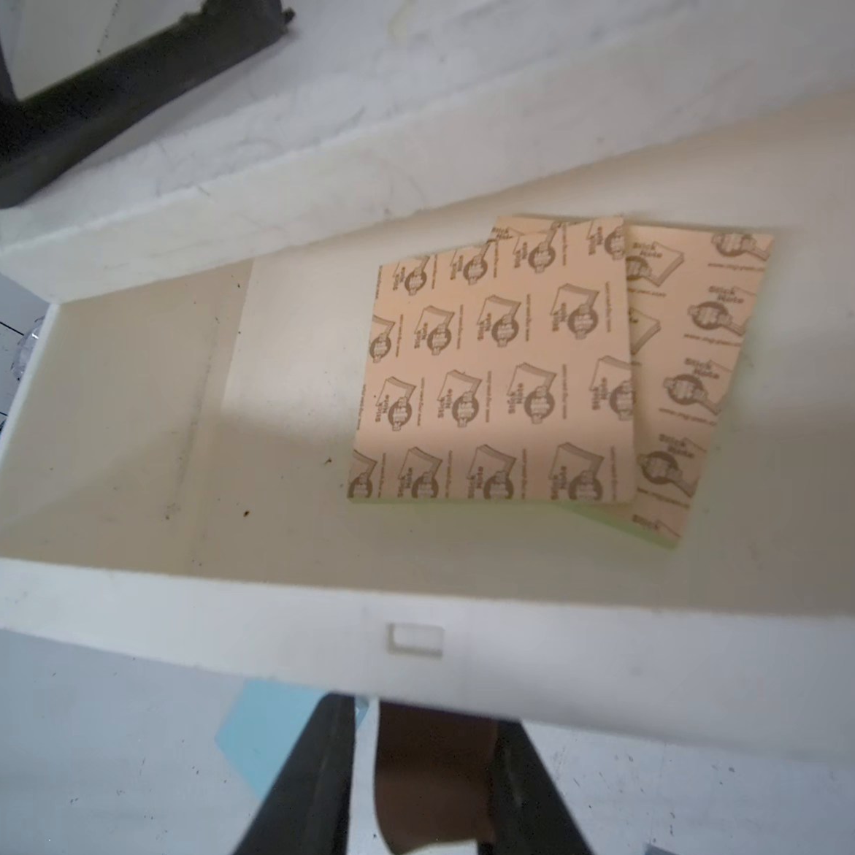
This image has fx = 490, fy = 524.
> What side-to-side motion aligns the claw with the blue sticky note seen at (271,710)? A rough figure will do. Don't use digits.
Left nine centimetres
